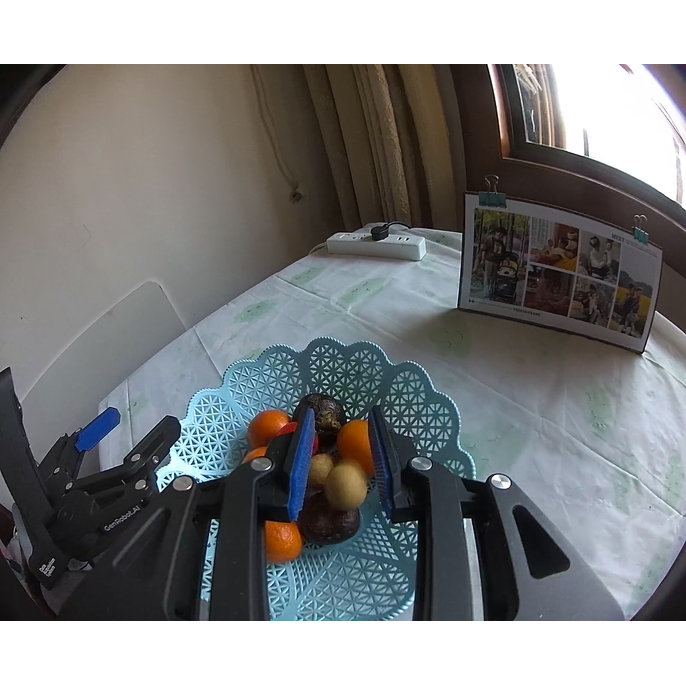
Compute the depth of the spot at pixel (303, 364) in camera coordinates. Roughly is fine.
The spot at pixel (303, 364) appears at a camera distance of 9 inches.
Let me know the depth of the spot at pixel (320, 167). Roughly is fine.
The estimated depth of the spot at pixel (320, 167) from the camera is 27 inches.
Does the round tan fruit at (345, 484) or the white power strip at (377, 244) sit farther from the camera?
As for the round tan fruit at (345, 484) and the white power strip at (377, 244), the farther away is the white power strip.
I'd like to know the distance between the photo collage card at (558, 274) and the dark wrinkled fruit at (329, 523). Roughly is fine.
The dark wrinkled fruit at (329, 523) lies at a distance from the photo collage card at (558, 274) of about 13 inches.
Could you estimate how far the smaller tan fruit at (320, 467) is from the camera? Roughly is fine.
The range from the camera to the smaller tan fruit at (320, 467) is 6 inches.
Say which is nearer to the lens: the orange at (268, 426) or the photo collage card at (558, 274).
Between the photo collage card at (558, 274) and the orange at (268, 426), the nearer to the camera turns out to be the orange.
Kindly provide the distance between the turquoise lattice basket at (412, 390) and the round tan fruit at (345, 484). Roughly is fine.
The turquoise lattice basket at (412, 390) and the round tan fruit at (345, 484) sit about 3 inches from each other.
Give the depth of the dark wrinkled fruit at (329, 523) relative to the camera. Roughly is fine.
In this image, the depth of the dark wrinkled fruit at (329, 523) is roughly 5 inches.
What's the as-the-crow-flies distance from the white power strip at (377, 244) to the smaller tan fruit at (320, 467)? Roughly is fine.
The distance of the white power strip at (377, 244) from the smaller tan fruit at (320, 467) is about 15 inches.
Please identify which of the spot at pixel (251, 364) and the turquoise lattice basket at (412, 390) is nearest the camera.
Out of the spot at pixel (251, 364) and the turquoise lattice basket at (412, 390), closest to the camera is the turquoise lattice basket at (412, 390).
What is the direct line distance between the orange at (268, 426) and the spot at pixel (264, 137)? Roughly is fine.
The real-world distance between the orange at (268, 426) and the spot at pixel (264, 137) is approximately 30 inches.
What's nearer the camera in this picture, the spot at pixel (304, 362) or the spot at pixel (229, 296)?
Of the spot at pixel (304, 362) and the spot at pixel (229, 296), the shallower in depth is the spot at pixel (304, 362).
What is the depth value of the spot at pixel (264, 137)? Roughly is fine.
The spot at pixel (264, 137) lies at roughly 22 inches from the camera.
